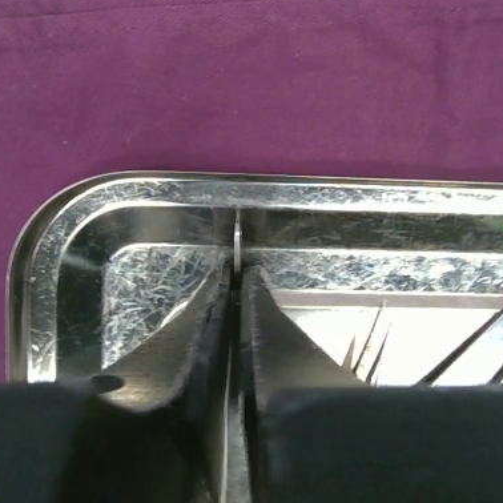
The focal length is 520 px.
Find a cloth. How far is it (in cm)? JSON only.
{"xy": [497, 67], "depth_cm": 14.6}
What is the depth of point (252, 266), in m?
0.14
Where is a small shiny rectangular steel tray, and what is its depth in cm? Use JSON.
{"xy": [119, 249], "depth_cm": 14.5}
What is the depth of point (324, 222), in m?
0.14
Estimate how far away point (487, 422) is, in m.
0.03
